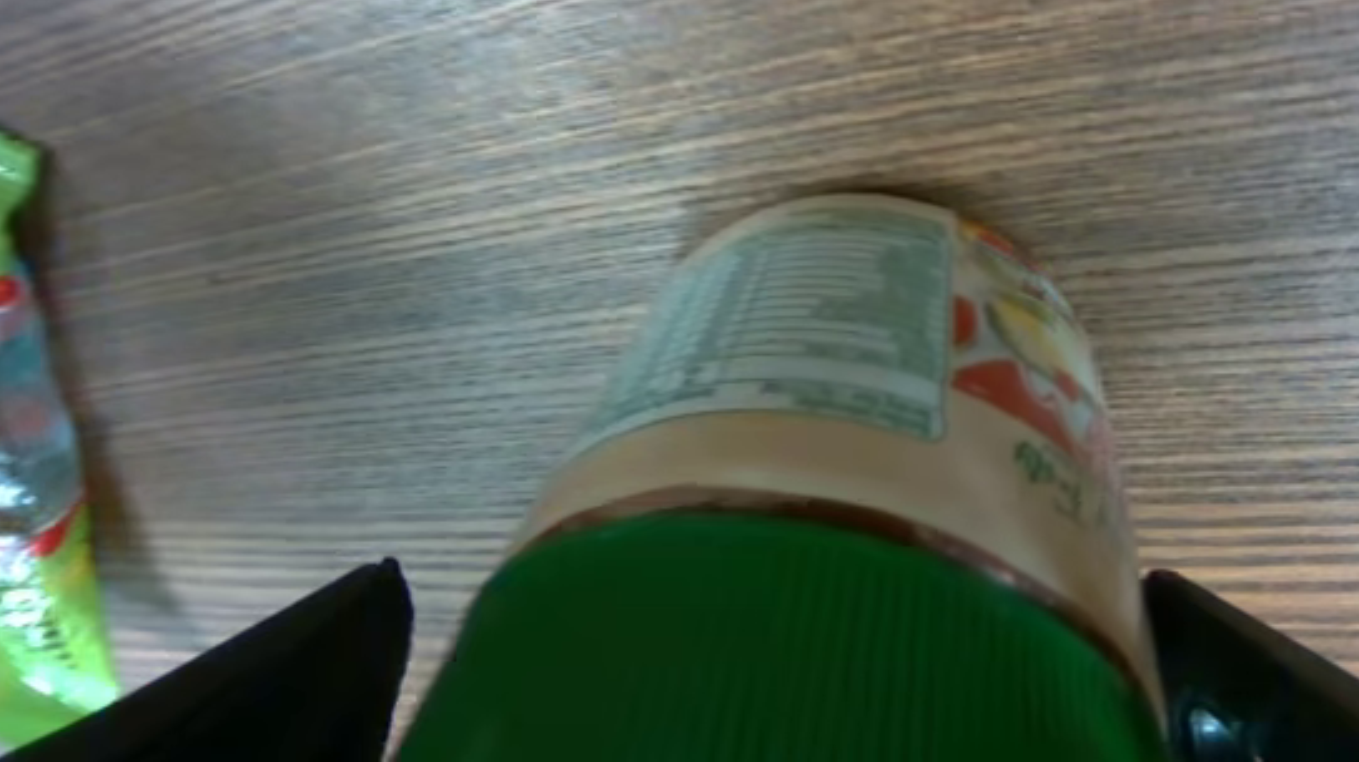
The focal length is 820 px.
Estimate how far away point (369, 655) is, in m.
0.086
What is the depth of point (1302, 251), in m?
0.103
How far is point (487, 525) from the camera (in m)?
0.170
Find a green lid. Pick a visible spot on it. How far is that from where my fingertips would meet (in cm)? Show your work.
Where the fingertips would meet: at (767, 607), depth ≈ 9.5 cm
Green lid: at (685, 637), depth ≈ 5.4 cm
Ahead = object depth - fingertip depth = 5.4 - 9.5 = -4.1 cm
Right of the fingertips ≈ -0.5 cm
Down from the fingertips ≈ -1.3 cm
Straight-line distance = sqrt(ahead^2 + right^2 + down^2) = sqrt((-4.1)^2 + (-0.5)^2 + (-1.3)^2) = 4.3 cm
